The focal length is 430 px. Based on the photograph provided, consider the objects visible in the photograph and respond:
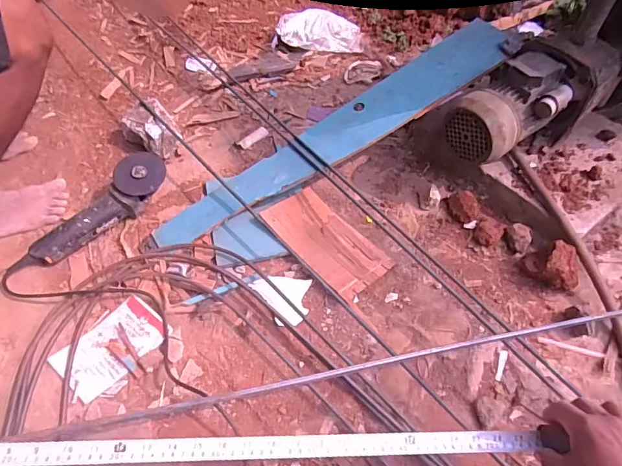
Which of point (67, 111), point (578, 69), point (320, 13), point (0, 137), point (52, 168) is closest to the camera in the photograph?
point (0, 137)

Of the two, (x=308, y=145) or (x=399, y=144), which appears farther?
(x=399, y=144)

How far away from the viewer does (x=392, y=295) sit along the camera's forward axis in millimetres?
795

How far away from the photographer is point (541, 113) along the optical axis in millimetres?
786

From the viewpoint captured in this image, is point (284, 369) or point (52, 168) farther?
point (52, 168)

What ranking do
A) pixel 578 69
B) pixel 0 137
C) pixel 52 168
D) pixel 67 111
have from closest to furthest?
1. pixel 0 137
2. pixel 578 69
3. pixel 52 168
4. pixel 67 111

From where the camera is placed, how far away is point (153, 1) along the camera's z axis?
1.412 m

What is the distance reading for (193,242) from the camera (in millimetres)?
846

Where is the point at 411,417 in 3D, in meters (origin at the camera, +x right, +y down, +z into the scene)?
(0.153, 0.281, 0.660)

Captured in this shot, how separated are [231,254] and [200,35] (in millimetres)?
747

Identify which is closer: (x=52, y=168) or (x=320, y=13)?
(x=52, y=168)

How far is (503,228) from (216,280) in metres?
0.558

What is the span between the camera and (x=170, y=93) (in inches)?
44.24

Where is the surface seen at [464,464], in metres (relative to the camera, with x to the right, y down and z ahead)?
(0.224, 0.337, 0.632)

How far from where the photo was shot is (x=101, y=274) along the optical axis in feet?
2.643

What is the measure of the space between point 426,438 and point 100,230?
705mm

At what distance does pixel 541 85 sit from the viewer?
778mm

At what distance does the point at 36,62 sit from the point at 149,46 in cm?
62.8

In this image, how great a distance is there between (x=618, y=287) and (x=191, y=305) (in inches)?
30.54

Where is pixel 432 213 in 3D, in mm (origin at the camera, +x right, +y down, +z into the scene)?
(252, -40, 901)

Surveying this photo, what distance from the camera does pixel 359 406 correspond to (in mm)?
666

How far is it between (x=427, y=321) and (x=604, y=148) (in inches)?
21.82

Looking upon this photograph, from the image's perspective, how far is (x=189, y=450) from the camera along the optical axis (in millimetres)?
446
